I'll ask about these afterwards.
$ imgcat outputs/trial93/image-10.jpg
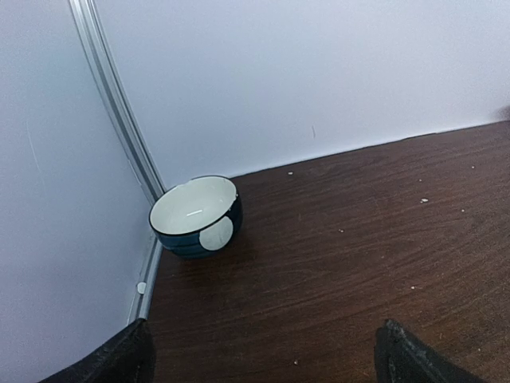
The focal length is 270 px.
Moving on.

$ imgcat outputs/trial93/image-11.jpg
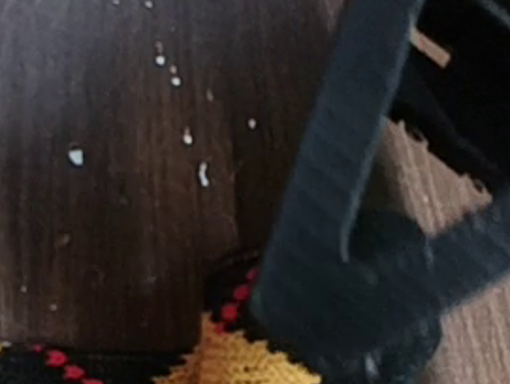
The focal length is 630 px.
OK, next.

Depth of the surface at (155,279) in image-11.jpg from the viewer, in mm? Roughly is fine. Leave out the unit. 120
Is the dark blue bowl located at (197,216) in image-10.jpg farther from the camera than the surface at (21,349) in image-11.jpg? Yes.
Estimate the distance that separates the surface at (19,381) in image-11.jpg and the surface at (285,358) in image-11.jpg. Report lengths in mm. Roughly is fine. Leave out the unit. 42
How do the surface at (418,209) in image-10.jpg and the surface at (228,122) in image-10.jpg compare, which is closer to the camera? surface at (418,209) in image-10.jpg
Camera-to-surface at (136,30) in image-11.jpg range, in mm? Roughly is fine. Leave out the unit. 143
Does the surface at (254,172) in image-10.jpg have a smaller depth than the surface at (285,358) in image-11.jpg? No.
